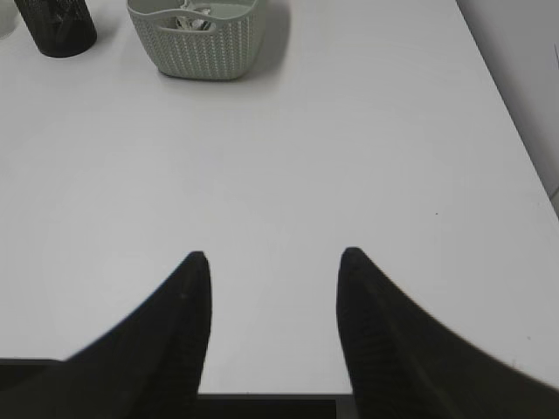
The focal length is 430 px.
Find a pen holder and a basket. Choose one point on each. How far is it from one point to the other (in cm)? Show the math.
Pen holder: at (61, 26), depth ≈ 54.2 cm
Basket: at (220, 52), depth ≈ 48.6 cm
Difference across the image ≈ 21.3 cm
Depth difference = 54.2 - 48.6 = 5.6 cm
Straight-line distance = √(difference across the image² + depth difference²) = √(21.3² + 5.6²) = 22.0 cm
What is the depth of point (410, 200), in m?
0.41
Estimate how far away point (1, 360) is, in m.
0.32
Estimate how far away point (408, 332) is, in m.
0.08
